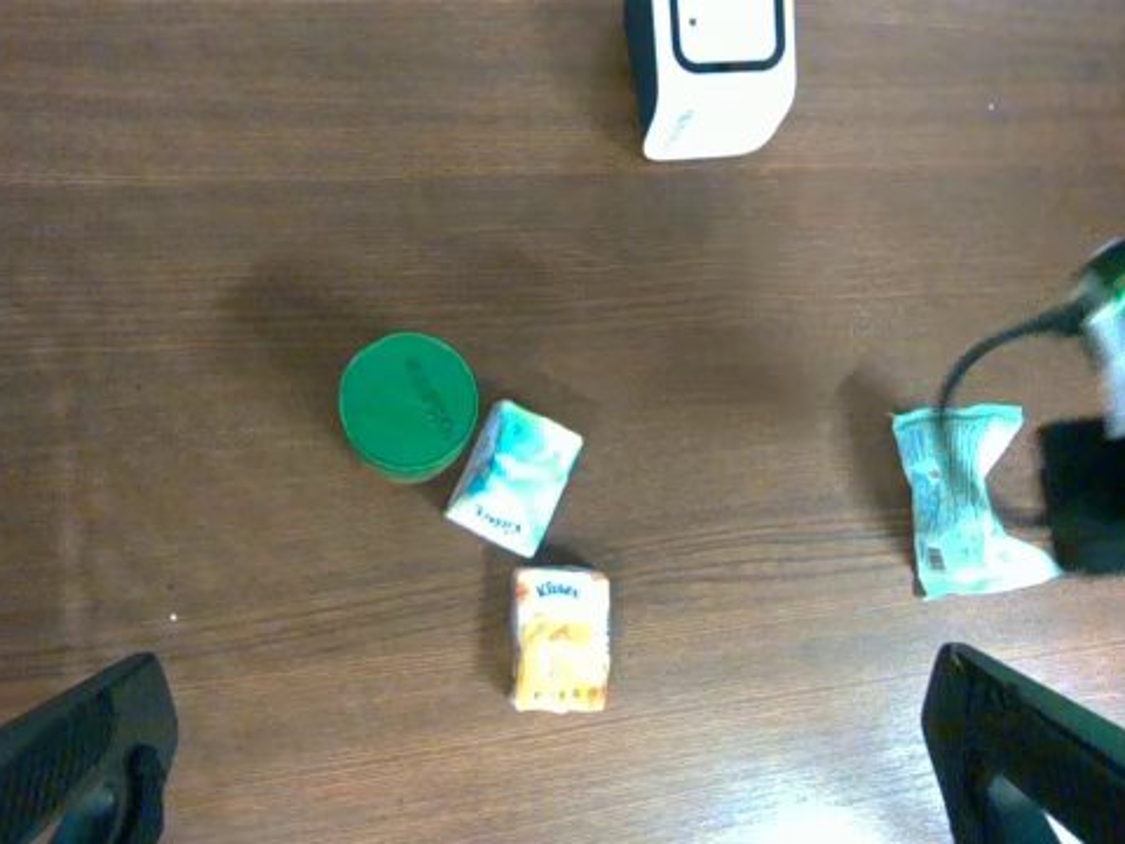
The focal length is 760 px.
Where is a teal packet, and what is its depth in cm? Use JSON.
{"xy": [978, 561], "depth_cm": 47.0}
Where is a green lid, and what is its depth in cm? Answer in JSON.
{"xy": [408, 397], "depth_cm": 36.3}
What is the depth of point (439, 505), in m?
0.44
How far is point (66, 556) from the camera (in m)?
0.40
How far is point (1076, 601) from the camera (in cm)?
51.6
